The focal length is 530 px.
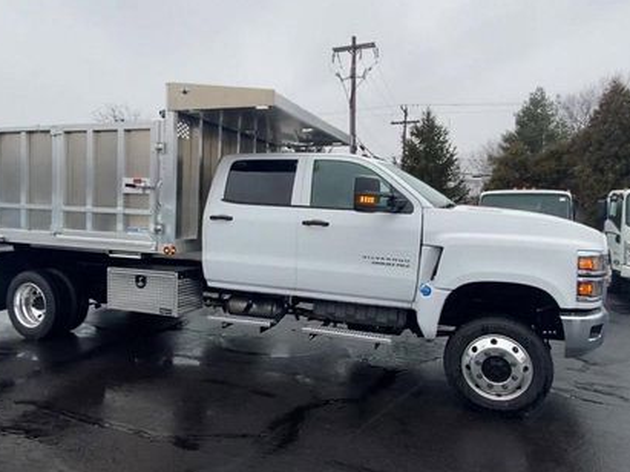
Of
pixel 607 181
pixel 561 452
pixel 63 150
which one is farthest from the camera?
pixel 607 181

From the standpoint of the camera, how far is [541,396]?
4626 millimetres

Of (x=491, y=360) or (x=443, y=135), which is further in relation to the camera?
(x=443, y=135)

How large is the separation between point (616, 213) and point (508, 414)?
334 inches

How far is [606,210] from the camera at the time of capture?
12019 mm

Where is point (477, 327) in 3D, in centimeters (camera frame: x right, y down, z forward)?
(147, 83, 479)

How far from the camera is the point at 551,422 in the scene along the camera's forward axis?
459 cm

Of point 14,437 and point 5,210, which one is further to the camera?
point 5,210

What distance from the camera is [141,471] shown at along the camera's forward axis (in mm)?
3628

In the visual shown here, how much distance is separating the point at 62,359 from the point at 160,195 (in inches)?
89.2

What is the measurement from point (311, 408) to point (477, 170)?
184 ft

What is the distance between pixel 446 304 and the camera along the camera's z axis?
5.10 meters

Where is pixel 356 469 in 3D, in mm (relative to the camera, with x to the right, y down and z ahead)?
(290, 1633, 3704)

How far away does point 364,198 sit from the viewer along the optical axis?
4875mm

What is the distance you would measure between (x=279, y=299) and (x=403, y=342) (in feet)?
7.31

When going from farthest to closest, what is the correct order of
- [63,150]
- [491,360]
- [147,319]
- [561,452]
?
[147,319] → [63,150] → [491,360] → [561,452]

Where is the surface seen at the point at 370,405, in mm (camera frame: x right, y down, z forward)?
(517, 1586, 4965)

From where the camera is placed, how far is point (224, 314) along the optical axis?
6.10 m

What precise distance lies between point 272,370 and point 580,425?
3106 millimetres

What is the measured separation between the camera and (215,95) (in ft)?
18.5

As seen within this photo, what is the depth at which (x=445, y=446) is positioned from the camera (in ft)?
13.5

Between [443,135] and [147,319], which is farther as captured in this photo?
[443,135]

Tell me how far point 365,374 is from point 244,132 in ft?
11.5
